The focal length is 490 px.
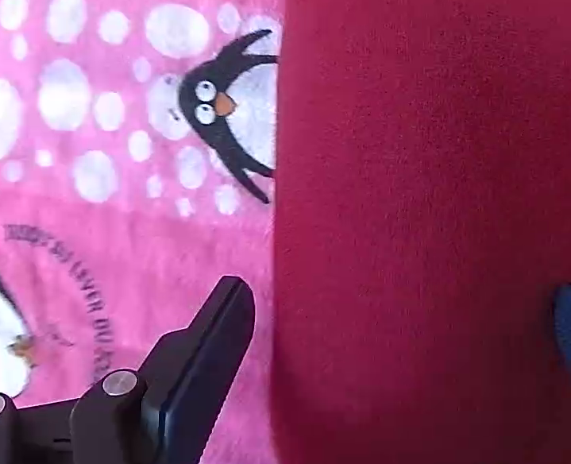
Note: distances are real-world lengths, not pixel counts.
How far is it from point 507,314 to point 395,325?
0.027 m

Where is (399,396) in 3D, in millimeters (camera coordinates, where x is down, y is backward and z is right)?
(39, -107, 25)

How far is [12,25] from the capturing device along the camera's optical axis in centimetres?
12.0

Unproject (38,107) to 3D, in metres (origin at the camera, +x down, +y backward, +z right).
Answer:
(-0.033, -0.129, -0.075)

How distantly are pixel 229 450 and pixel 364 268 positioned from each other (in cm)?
6.4

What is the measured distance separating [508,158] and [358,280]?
47mm

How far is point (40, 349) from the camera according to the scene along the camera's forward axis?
12.5cm

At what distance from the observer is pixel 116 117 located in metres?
0.132

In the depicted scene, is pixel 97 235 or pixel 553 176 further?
pixel 97 235

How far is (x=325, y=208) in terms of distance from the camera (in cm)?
11.5

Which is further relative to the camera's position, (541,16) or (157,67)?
(157,67)

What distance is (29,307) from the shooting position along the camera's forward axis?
0.127m

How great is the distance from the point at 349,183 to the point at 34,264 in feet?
0.303

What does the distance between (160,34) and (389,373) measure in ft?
0.357

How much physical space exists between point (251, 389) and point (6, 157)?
3.78 inches

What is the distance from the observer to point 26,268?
0.128 metres

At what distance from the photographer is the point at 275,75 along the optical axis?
0.138 m

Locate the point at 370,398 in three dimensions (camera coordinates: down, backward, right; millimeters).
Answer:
(39, -108, 18)

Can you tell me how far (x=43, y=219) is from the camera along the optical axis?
0.130 m

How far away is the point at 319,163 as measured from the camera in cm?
11.7

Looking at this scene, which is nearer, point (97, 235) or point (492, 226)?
point (492, 226)
